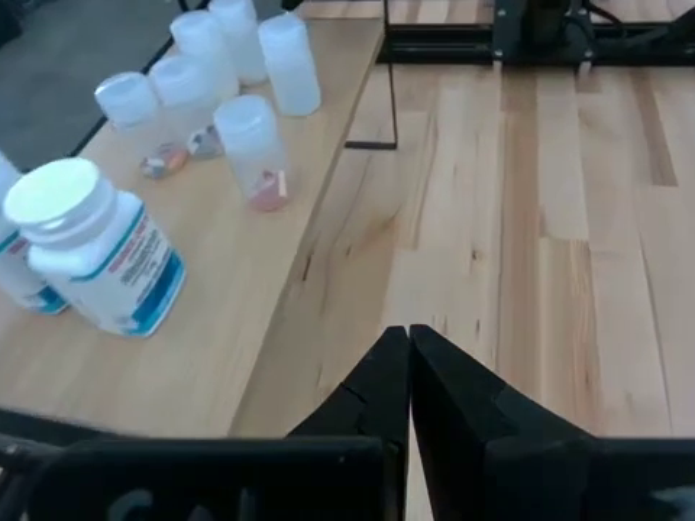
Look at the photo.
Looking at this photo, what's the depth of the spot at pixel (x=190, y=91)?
312 millimetres.

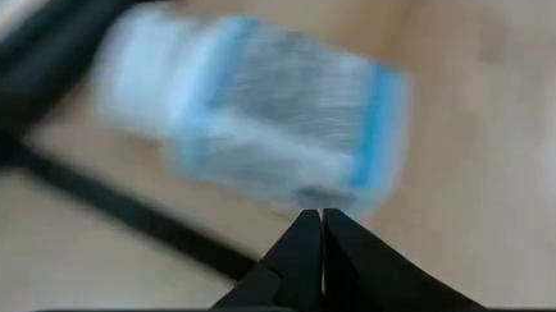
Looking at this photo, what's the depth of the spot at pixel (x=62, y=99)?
141 millimetres.

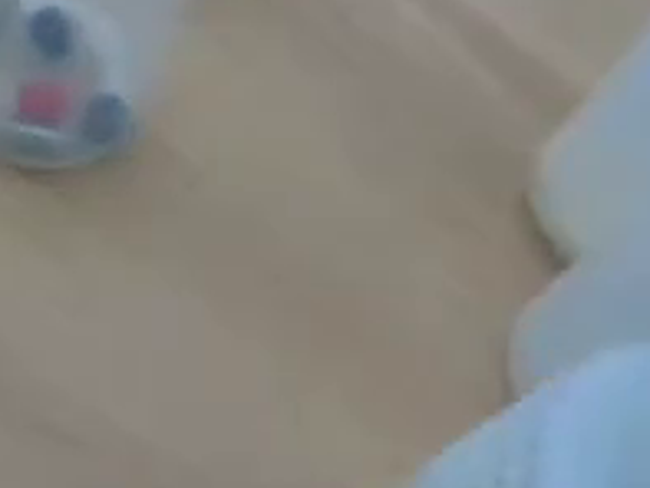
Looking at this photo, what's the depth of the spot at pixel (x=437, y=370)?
350 millimetres.

